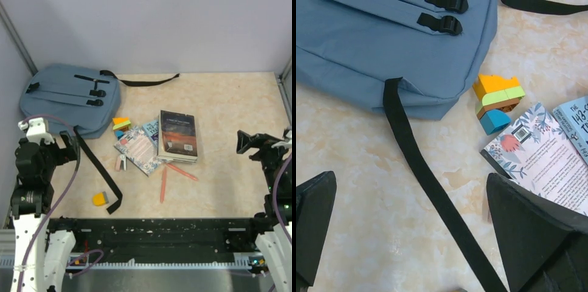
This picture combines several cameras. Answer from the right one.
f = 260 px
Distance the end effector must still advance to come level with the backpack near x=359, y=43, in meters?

approx. 0.29 m

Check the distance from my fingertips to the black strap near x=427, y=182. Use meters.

approx. 0.24 m

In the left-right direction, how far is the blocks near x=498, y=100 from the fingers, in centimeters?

14 cm to the right

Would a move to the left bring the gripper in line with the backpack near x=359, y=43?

yes

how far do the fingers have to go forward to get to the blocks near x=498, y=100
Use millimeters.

approx. 244 mm

